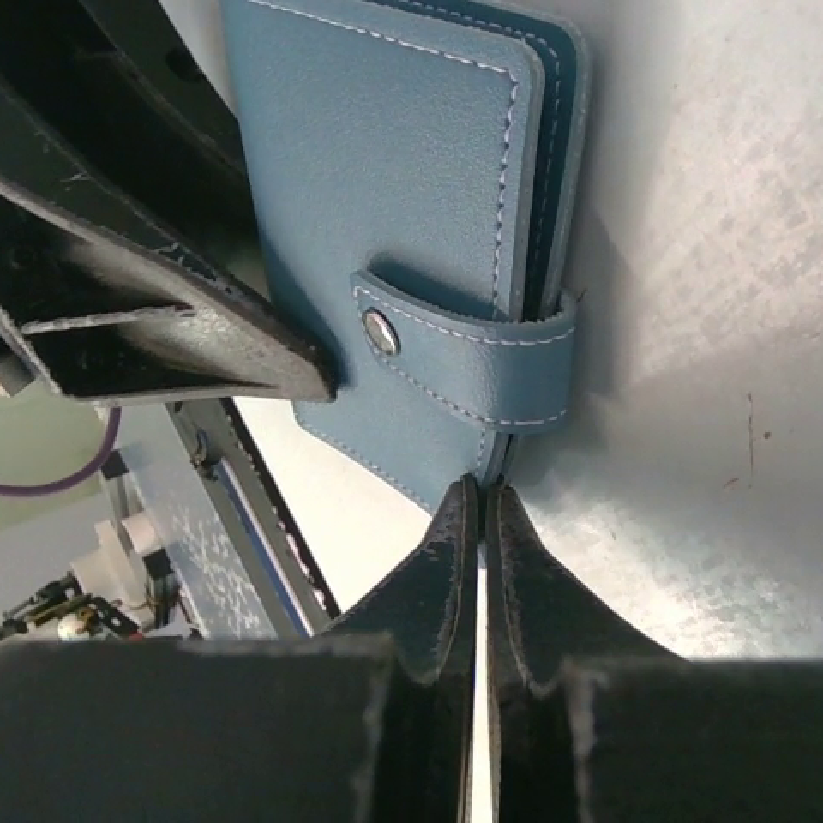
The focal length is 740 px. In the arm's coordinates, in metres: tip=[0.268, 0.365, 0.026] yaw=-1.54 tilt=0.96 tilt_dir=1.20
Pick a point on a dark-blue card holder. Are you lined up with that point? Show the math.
Dark-blue card holder: at (395, 155)
Spot straight below the gripper: (538, 469)
Error right in the picture ~ -0.013 m
Error up in the picture ~ 0.065 m
Picture right, in the arm's axes = (cos(yaw), sin(yaw)) = (cos(-1.54), sin(-1.54)) = (0.031, -1.000)
Picture up, in the arm's axes = (-sin(yaw), cos(yaw)) = (1.000, 0.031)
Move = error right * picture right + error up * picture up = -0.013 * (0.031, -1.000) + 0.065 * (1.000, 0.031) = (0.065, 0.015) m
New position = tip + move = (0.268, 0.365) + (0.065, 0.015) = (0.333, 0.380) m
Length of the move = sqrt(0.065**2 + 0.015**2) = 0.067 m
Lined up (within 0.02 m)? 0.067 >= 0.02, so no
